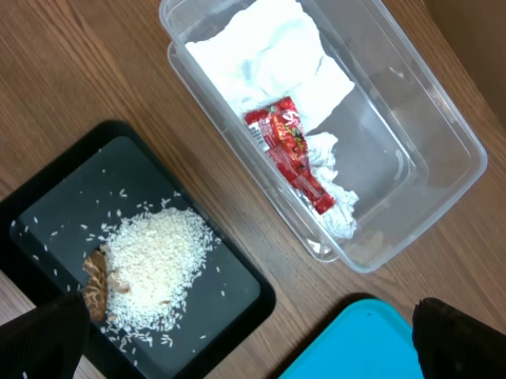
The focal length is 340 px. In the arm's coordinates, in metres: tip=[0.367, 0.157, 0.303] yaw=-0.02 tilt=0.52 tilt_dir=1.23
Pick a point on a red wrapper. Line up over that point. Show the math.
Red wrapper: at (274, 122)
Spot straight below the gripper: (204, 229)
Error right in the picture ~ 0.073 m
Error up in the picture ~ 0.120 m
Picture right, in the arm's axes = (cos(yaw), sin(yaw)) = (cos(-0.02), sin(-0.02)) = (1.000, -0.020)
Picture up, in the arm's axes = (-sin(yaw), cos(yaw)) = (0.020, 1.000)
Move = error right * picture right + error up * picture up = 0.073 * (1.000, -0.020) + 0.120 * (0.020, 1.000) = (0.075, 0.119) m
Target = tip + move = (0.367, 0.157) + (0.075, 0.119) = (0.442, 0.276) m
Distance to move = sqrt(0.075**2 + 0.119**2) = 0.141 m
Lined up before the move (within 0.02 m)? 0.141 >= 0.02, so no
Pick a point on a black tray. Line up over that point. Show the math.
Black tray: at (108, 164)
Spot straight below the gripper: (204, 229)
Error right in the picture ~ -0.108 m
Error up in the picture ~ 0.073 m
Picture right, in the arm's axes = (cos(yaw), sin(yaw)) = (cos(-0.02), sin(-0.02)) = (1.000, -0.020)
Picture up, in the arm's axes = (-sin(yaw), cos(yaw)) = (0.020, 1.000)
Move = error right * picture right + error up * picture up = -0.108 * (1.000, -0.020) + 0.073 * (0.020, 1.000) = (-0.107, 0.075) m
Target = tip + move = (0.367, 0.157) + (-0.107, 0.075) = (0.260, 0.232) m
Distance to move = sqrt((-0.107)**2 + 0.075**2) = 0.131 m
Lined up before the move (within 0.02 m)? 0.131 >= 0.02, so no
